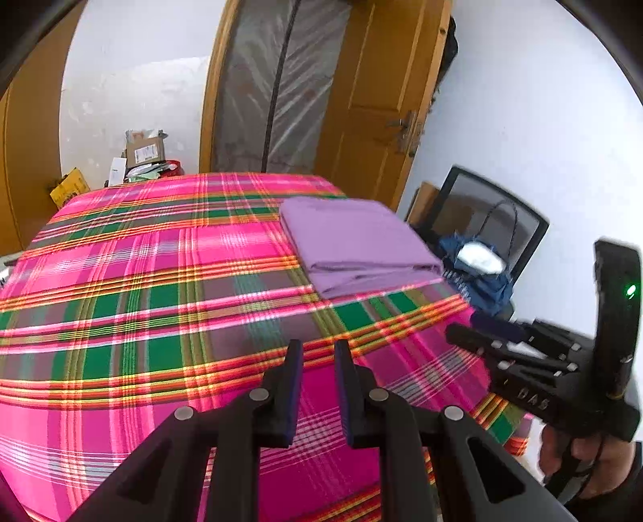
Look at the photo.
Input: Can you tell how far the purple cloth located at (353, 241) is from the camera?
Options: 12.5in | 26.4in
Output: 12.5in
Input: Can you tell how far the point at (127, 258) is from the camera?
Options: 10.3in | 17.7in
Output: 10.3in
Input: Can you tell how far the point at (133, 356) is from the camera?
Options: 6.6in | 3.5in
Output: 6.6in
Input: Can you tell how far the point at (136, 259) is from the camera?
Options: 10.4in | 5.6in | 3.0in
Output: 10.4in
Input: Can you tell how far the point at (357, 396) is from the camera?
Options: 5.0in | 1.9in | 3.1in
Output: 3.1in
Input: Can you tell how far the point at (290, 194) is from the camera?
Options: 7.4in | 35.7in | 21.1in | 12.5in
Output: 21.1in
